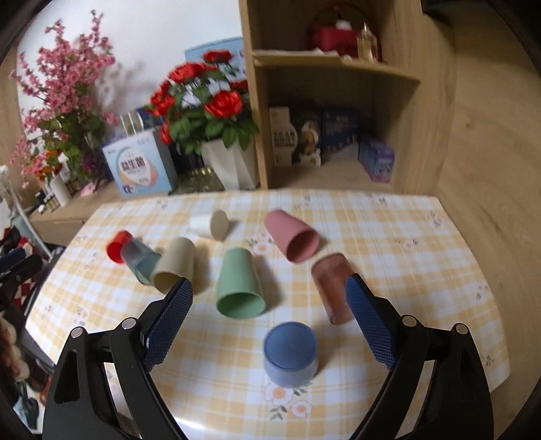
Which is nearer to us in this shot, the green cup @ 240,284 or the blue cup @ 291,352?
The blue cup is closer.

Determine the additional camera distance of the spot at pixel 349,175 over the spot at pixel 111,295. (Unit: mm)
Just about 328 millimeters.

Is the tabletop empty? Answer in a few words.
No, cups are on it.

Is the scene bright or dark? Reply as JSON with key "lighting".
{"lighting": "bright"}

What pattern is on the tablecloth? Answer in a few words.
Checks with small flowers

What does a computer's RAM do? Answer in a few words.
Temporarily holds data in use

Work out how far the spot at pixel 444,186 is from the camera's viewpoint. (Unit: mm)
The camera is 449 millimeters from the spot at pixel 444,186.

